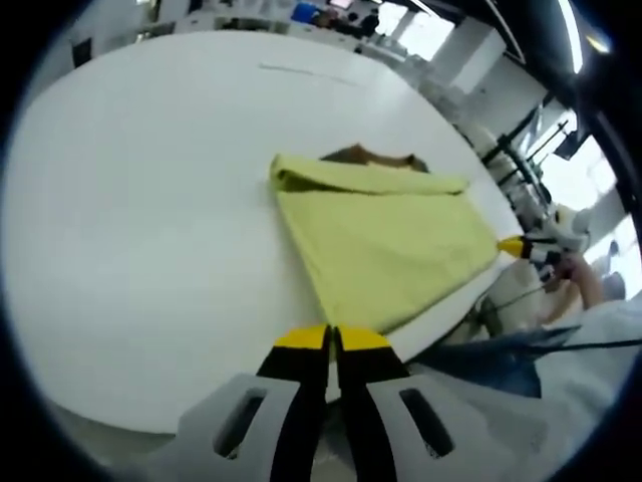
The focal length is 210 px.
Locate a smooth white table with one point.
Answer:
[140,201]

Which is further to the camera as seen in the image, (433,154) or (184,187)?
(433,154)

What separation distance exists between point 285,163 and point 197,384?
193 millimetres

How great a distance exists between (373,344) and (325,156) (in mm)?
219

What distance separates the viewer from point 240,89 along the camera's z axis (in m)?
0.272

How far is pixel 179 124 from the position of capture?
0.193m

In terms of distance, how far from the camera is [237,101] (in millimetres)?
251

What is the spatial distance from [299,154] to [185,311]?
0.202 meters

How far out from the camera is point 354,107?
1.210ft

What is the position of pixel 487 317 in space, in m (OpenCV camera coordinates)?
(0.798, 0.413, 0.806)

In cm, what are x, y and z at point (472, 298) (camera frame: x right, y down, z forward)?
(19.6, 8.5, 23.5)

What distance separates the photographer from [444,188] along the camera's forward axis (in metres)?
0.320

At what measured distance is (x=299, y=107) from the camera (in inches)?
11.62

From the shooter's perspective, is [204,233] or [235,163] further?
[235,163]

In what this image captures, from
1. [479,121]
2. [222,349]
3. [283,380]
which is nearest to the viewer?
[283,380]

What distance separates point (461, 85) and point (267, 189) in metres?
4.567

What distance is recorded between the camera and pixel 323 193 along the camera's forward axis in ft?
0.690

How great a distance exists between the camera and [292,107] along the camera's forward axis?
0.943 feet
